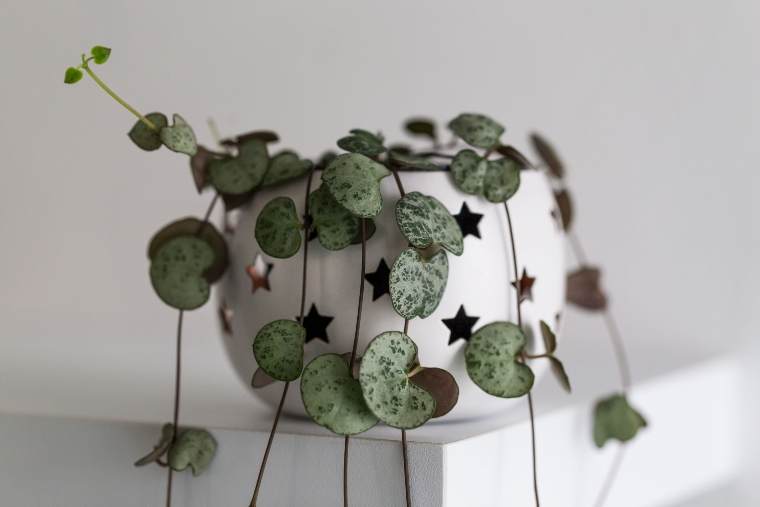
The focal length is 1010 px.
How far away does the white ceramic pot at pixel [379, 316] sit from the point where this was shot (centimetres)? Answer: 26.1 centimetres
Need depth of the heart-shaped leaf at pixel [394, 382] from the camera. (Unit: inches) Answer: 9.7 inches
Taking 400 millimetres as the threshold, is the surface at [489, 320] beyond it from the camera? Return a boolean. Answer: False
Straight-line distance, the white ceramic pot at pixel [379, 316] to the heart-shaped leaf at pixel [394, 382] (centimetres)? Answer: 2.2 centimetres
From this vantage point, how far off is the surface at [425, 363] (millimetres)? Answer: 266 millimetres
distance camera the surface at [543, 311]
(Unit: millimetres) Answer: 289 millimetres
